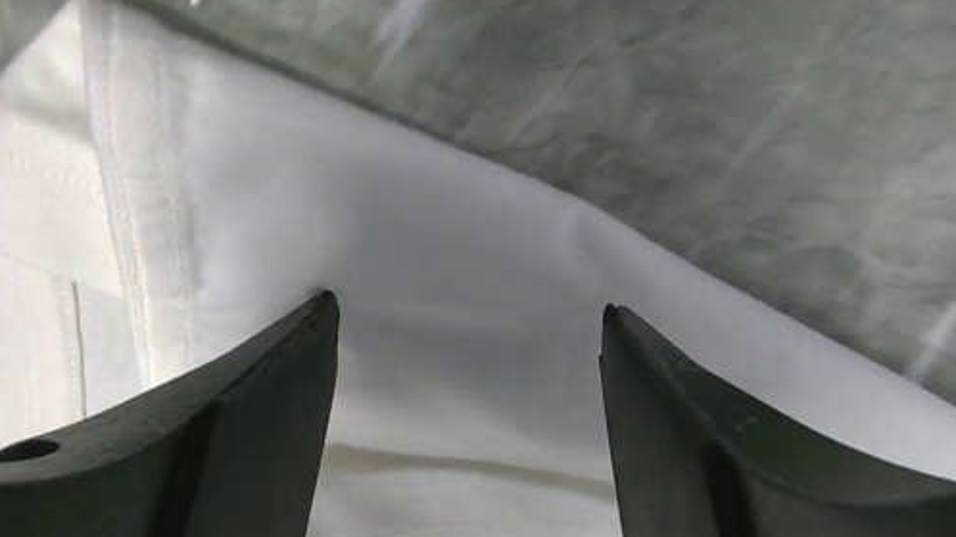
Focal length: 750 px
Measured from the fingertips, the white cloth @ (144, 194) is seven centimetres away.
